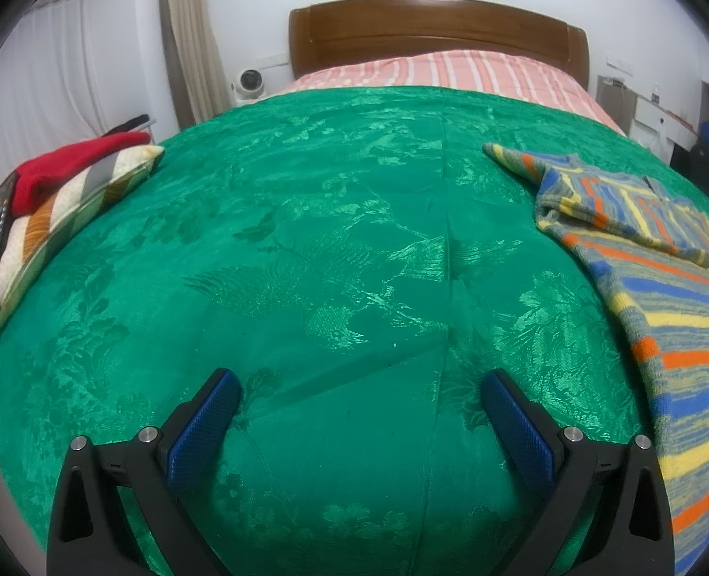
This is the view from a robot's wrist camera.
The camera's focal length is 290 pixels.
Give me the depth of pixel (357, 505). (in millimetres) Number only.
67
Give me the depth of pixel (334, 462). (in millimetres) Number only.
77
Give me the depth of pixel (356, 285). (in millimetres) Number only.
131
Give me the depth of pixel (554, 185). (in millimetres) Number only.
167
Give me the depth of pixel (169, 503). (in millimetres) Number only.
38
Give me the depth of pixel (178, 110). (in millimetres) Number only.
1510
